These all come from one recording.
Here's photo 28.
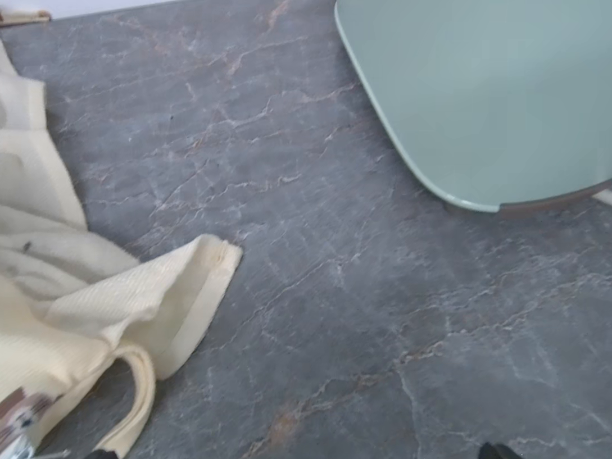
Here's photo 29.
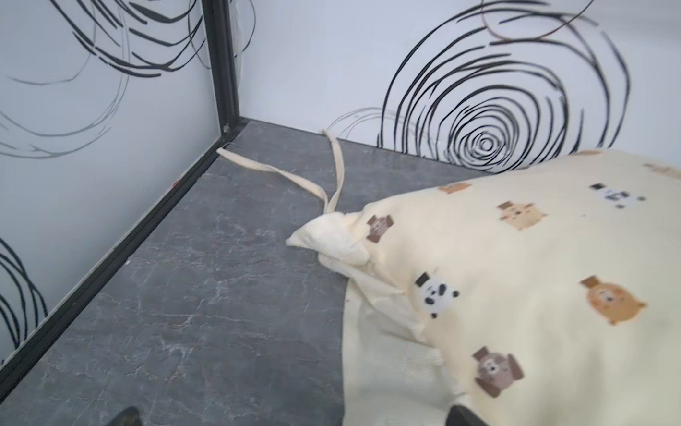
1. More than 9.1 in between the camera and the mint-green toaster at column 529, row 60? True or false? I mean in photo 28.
False.
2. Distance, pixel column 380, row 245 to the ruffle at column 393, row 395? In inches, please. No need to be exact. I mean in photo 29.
5 in.
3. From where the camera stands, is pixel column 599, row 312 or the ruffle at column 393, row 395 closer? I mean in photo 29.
Pixel column 599, row 312.
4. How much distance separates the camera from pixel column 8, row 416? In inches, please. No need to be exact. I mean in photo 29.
8 in.
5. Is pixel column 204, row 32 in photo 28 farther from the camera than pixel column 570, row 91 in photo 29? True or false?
False.
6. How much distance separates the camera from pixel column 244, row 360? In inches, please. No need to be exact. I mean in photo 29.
10 in.
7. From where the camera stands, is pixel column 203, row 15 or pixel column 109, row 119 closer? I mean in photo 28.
Pixel column 109, row 119.
